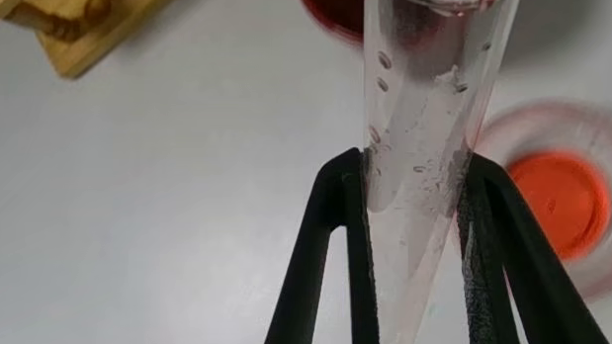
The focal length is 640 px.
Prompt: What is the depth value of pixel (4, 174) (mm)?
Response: 432 millimetres.

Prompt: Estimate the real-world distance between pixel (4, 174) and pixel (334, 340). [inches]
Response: 10 inches.

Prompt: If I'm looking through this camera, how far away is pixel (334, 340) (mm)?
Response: 339 millimetres.

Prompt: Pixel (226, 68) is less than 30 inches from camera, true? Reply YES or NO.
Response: YES.

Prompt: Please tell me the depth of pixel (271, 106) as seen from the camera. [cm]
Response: 37 centimetres.

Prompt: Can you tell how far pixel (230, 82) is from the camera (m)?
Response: 0.38 metres.

